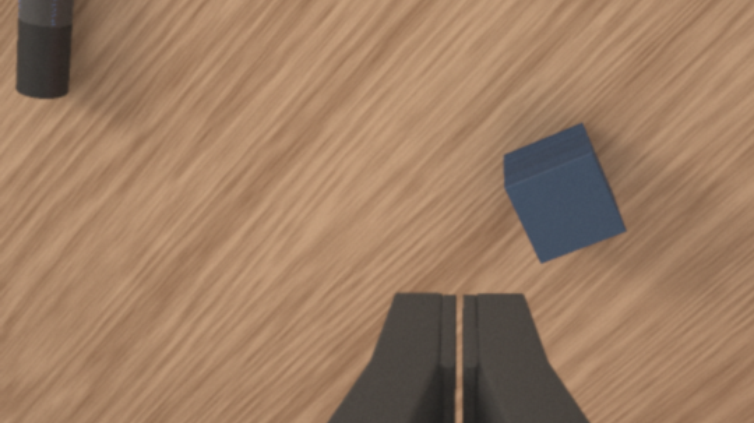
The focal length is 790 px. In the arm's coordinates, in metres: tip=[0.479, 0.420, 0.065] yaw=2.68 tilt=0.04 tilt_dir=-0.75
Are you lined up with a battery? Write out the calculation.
Battery: pixel (45, 7)
Spot straight below the gripper: (475, 112)
Offset right in the picture ≈ -0.122 m
Offset up in the picture ≈ 0.033 m
Picture right, in the arm's axes = (cos(yaw), sin(yaw)) = (cos(2.68), sin(2.68)) = (-0.895, 0.445)
Picture up, in the arm's axes = (-sin(yaw), cos(yaw)) = (-0.445, -0.895)
Move = offset right * picture right + offset up * picture up = -0.122 * (-0.895, 0.445) + 0.033 * (-0.445, -0.895) = (0.095, -0.084) m
New position = tip + move = (0.479, 0.420) + (0.095, -0.084) = (0.574, 0.336) m
Length of the move = sqrt(0.095^2 + (-0.084)^2) = 0.127 m
Lined up (within 0.02 m)? 0.127 >= 0.02, so no
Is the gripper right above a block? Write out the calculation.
Block: pixel (562, 194)
Spot straight below the gripper: (475, 112)
Offset right in the picture ≈ 0.025 m
Offset up in the picture ≈ -0.016 m
Picture right, in the arm's axes = (cos(yaw), sin(yaw)) = (cos(2.68), sin(2.68)) = (-0.895, 0.445)
Picture up, in the arm's axes = (-sin(yaw), cos(yaw)) = (-0.445, -0.895)
Move = offset right * picture right + offset up * picture up = 0.025 * (-0.895, 0.445) + (-0.016) * (-0.445, -0.895) = (-0.015, 0.025) m
New position = tip + move = (0.479, 0.420) + (-0.015, 0.025) = (0.464, 0.445) m
Length of the move = sqrt((-0.015)^2 + 0.025^2) = 0.029 m
Lined up (within 0.02 m)? 0.029 >= 0.02, so no
